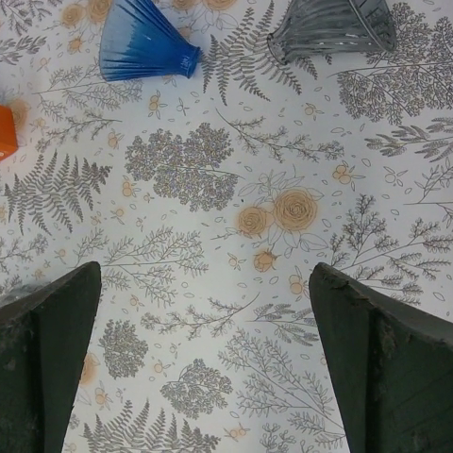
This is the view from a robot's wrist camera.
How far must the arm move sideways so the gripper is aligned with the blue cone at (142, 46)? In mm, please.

Looks like 61 mm left.

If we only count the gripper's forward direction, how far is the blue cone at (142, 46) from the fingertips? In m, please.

Something like 0.289 m.

